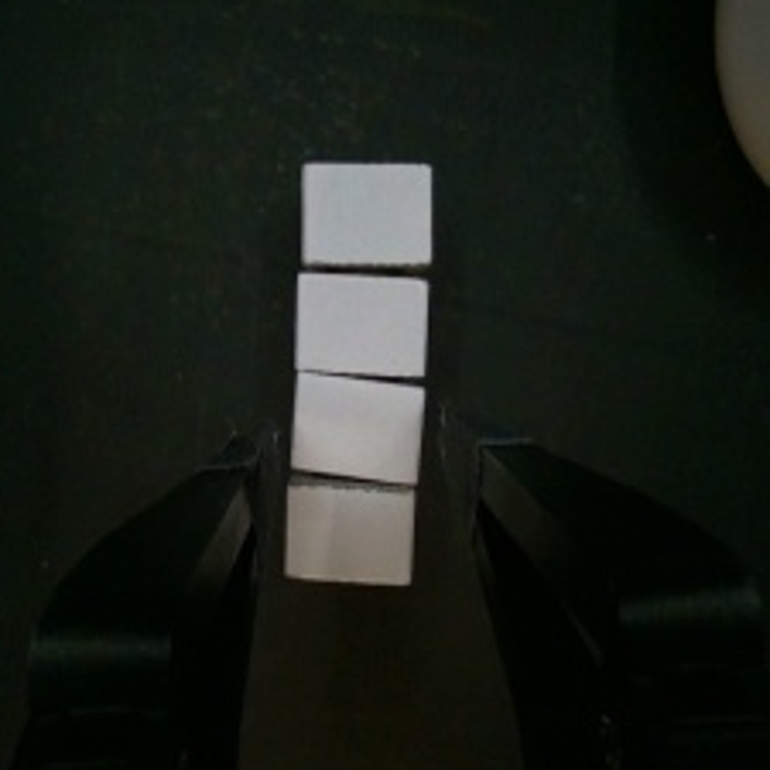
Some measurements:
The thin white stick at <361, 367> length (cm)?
3.7 cm
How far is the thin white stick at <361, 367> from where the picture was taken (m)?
0.154 m
